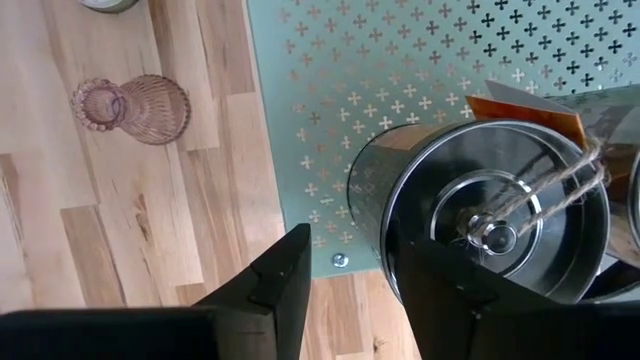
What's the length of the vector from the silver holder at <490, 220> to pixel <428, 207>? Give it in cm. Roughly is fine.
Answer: about 2 centimetres
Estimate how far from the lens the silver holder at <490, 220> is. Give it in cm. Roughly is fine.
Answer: about 10 centimetres
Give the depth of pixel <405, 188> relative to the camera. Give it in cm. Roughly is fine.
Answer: about 11 centimetres
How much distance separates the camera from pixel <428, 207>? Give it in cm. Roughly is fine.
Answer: about 11 centimetres
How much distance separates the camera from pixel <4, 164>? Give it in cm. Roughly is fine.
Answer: about 33 centimetres
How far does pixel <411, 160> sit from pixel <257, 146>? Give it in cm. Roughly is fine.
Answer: about 25 centimetres
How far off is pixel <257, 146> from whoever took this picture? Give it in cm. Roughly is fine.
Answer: about 34 centimetres
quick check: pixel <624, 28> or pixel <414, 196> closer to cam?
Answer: pixel <414, 196>
